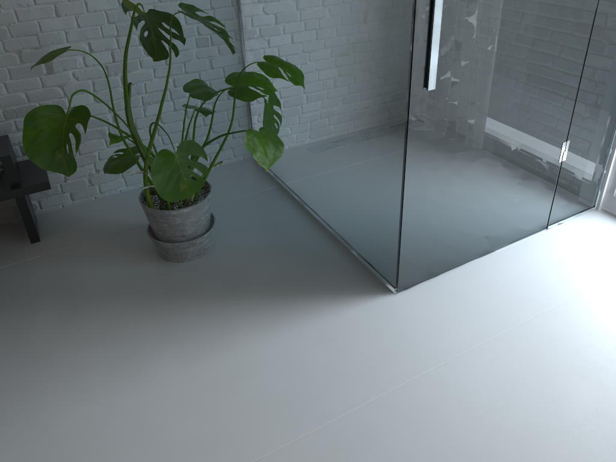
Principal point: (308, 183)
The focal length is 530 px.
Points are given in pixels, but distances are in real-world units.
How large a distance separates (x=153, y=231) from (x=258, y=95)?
2.46 feet

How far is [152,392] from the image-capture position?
172 centimetres

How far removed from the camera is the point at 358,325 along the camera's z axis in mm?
1939

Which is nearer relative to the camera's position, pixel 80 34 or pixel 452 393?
pixel 452 393

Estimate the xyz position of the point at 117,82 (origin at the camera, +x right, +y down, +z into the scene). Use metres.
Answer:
(-0.93, -0.49, 2.60)

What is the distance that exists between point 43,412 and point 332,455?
91 cm

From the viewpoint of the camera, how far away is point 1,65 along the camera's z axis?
7.65ft

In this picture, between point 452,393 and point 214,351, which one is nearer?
point 452,393

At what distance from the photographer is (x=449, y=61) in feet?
5.55

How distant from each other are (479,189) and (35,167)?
6.47ft

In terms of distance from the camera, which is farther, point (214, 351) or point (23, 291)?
point (23, 291)

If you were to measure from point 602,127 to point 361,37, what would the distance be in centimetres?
121

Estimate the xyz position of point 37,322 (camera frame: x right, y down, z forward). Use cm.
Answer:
(-102, 53, 201)

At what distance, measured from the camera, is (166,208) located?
7.28 feet

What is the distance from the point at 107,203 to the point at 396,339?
1.67 metres

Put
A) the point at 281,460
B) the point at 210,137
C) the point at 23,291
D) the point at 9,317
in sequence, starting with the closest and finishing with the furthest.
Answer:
the point at 281,460, the point at 9,317, the point at 23,291, the point at 210,137

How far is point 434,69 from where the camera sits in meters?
1.66

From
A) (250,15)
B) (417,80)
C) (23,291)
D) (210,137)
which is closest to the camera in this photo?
(417,80)

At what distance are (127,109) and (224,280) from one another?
30.8 inches

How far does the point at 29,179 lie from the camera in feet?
7.75

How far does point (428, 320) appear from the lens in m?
1.95

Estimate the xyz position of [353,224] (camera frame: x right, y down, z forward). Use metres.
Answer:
(0.19, 0.17, 2.25)

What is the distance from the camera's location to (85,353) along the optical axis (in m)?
1.87
